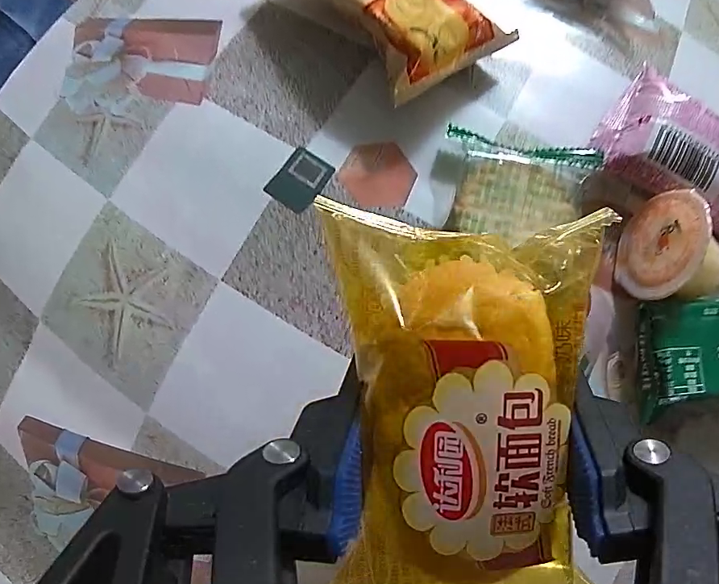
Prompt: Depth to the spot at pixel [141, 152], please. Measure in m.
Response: 0.201

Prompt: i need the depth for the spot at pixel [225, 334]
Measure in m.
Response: 0.188

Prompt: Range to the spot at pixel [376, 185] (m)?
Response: 0.198

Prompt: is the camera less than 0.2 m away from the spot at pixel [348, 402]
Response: yes

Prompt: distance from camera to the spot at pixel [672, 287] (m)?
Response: 0.157

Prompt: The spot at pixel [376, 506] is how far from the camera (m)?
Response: 0.099

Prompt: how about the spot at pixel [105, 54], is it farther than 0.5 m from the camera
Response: no

